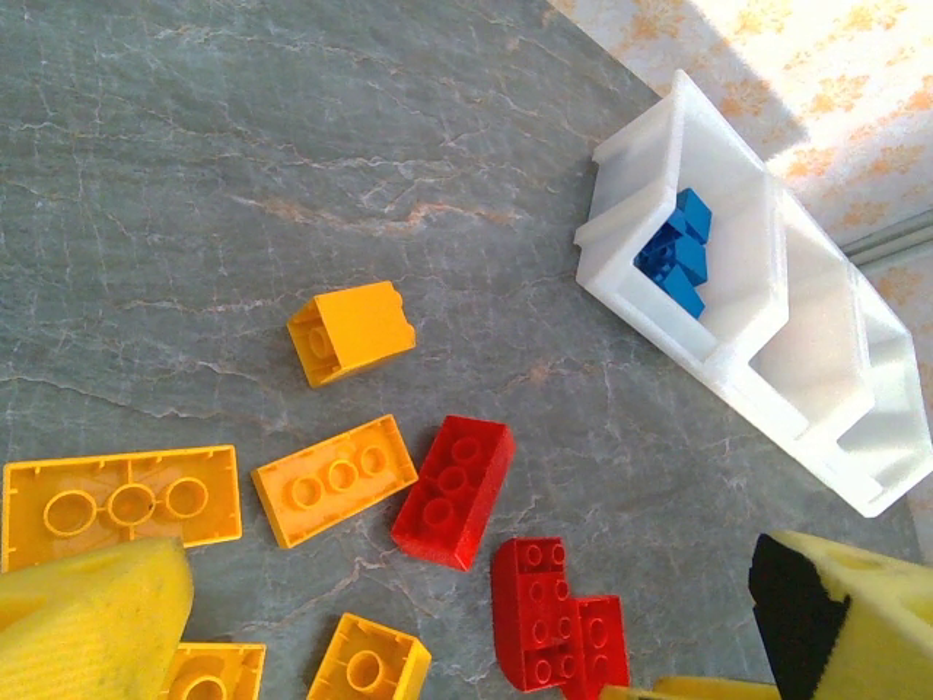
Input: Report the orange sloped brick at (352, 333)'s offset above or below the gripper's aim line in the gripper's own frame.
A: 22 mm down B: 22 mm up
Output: A
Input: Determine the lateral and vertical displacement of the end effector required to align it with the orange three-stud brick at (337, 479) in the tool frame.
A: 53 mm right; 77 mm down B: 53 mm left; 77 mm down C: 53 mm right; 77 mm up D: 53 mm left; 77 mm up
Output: B
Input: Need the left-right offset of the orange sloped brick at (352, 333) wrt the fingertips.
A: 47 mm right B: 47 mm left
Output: B
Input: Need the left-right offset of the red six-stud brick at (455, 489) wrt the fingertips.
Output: 5 mm left
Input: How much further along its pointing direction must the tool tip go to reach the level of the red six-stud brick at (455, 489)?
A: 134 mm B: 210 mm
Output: A
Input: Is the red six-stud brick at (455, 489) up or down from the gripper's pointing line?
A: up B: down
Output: B
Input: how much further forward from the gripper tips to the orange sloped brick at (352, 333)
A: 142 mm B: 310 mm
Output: A
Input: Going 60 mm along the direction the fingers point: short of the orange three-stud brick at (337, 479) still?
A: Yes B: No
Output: A
